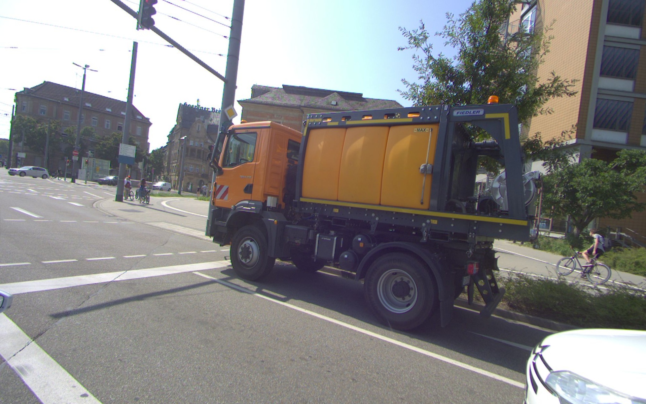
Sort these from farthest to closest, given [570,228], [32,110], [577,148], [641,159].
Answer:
[32,110]
[570,228]
[641,159]
[577,148]

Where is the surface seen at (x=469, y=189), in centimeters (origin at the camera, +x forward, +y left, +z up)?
(629, -274, 39)

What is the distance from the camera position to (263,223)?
7.03m

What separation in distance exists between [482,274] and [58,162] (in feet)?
305

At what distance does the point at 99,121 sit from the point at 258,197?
90.5 m

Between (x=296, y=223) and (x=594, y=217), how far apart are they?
23645 mm

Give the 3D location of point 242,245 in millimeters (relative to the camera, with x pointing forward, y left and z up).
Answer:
(6384, 1578, -646)

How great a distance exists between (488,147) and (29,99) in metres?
92.9

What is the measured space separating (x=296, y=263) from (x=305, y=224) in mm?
2366

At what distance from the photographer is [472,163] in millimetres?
6283

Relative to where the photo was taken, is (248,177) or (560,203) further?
(560,203)

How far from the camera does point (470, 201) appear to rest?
6.29 metres

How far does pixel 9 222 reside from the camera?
9524 mm

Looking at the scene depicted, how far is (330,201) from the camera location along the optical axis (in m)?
5.36

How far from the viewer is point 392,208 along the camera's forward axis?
4783 mm

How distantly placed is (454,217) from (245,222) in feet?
14.2

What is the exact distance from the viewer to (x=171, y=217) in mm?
16536

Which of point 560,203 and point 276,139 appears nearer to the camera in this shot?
point 276,139

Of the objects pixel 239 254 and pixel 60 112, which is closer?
pixel 239 254

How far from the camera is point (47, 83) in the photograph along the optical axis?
242 feet

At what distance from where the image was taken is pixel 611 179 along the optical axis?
1929 centimetres

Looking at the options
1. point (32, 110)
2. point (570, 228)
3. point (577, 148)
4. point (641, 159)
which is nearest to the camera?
point (577, 148)

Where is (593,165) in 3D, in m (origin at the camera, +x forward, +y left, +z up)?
(20.50, -16.61, 2.69)
